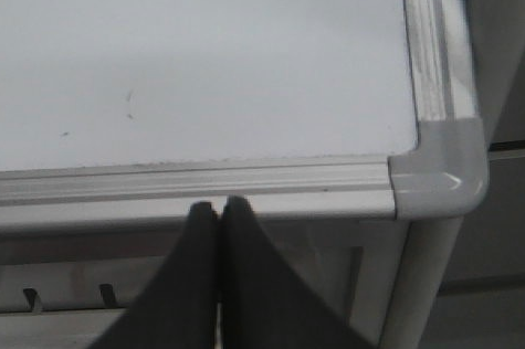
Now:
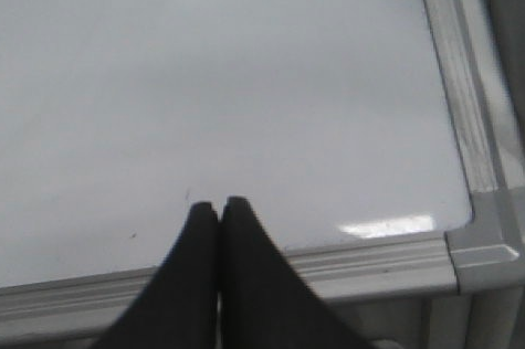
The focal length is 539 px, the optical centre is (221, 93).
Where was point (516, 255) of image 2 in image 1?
[457, 184]
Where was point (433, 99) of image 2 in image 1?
[393, 25]
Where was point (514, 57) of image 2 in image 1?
out of view
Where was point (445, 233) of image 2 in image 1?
[389, 158]
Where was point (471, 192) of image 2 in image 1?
[418, 120]
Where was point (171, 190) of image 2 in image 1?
[111, 91]
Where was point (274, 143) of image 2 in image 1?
[225, 52]
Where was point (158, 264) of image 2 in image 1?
[88, 165]
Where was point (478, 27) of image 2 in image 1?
out of view
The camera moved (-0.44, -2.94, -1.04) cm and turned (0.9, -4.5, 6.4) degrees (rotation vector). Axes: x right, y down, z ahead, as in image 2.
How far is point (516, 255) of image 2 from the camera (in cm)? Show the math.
Match in image 1: (457, 184)
Lens distortion: small
Corrected for the turn = (457, 184) rotated by (-0.9, 4.5, -6.4) degrees = (520, 166)
Parallax in y = 166 - 255 = -89 px
Pixels from centre = 166 - 93 = 73 px
Depth = (focal length × move down - pixels from centre × move ahead) / parallax = (539 × (-2.94) - 73 × (-1.04)) / (-89) = (-1584.66 - (-75.92)) / (-89) = -1508.74 / (-89) = 17.0 cm
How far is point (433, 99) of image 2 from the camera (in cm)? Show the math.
Match in image 1: (393, 25)
Lens distortion: small
Corrected for the turn = (393, 25) rotated by (-0.9, 4.5, -6.4) degrees = (432, 10)
Parallax in y = 10 - 99 = -89 px
Pixels from centre = 10 - 93 = -83 px
Depth = (focal length × move down - pixels from centre × move ahead) / parallax = (539 × (-2.94) - (-83) × (-1.04)) / (-89) = (-1584.66 - 86.32) / (-89) = -1670.98 / (-89) = 18.8 cm
